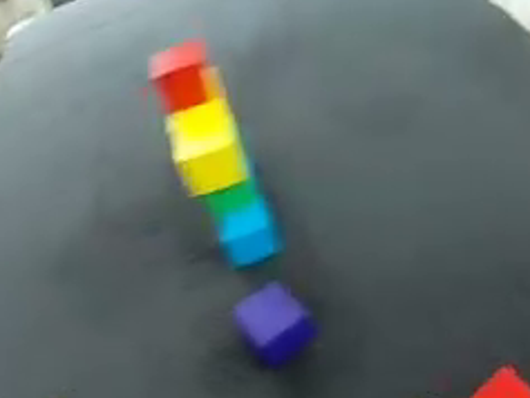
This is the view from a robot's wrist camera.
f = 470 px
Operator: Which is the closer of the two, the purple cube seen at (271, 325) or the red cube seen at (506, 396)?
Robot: the red cube
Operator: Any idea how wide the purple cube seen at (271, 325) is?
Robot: 4.2 centimetres
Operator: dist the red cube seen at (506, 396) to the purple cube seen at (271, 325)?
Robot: 13.0 centimetres
